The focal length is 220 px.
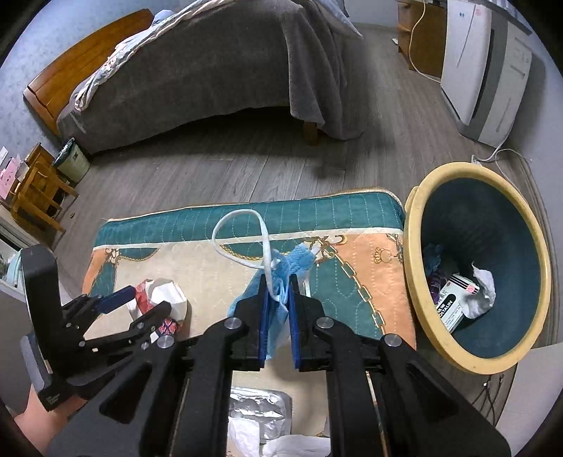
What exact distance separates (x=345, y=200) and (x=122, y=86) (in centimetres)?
93.8

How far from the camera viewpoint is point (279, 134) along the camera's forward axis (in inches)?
26.99

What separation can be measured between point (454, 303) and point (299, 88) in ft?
1.757

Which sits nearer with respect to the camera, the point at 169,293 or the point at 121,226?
the point at 169,293

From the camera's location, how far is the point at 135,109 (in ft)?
2.111

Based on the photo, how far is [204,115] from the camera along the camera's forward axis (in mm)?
615

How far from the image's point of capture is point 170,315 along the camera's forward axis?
0.657ft

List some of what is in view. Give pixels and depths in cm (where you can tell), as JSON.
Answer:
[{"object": "yellow-rimmed teal bin", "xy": [411, 266], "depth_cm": 16.3}, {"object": "white appliance", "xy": [485, 70]}, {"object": "wooden stool", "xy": [38, 190]}, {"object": "blue face mask", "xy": [281, 266], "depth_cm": 12.6}, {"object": "white box", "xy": [454, 302], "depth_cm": 27.1}, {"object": "foil tray", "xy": [260, 411], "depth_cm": 15.2}]

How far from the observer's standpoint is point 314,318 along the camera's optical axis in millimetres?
82

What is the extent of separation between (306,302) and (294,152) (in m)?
0.603

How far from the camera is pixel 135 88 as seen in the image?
21.79 inches

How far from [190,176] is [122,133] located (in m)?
0.575

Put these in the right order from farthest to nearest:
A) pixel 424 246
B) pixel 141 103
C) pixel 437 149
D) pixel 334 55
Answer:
pixel 141 103, pixel 437 149, pixel 334 55, pixel 424 246

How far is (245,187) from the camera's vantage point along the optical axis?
0.601 metres

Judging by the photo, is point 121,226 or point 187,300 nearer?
point 187,300

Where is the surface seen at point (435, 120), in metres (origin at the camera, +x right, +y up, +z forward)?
(0.612, 0.430, 0.600)

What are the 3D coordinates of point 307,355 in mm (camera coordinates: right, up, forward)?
(10, -42, 64)

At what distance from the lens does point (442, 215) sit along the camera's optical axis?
25.9cm
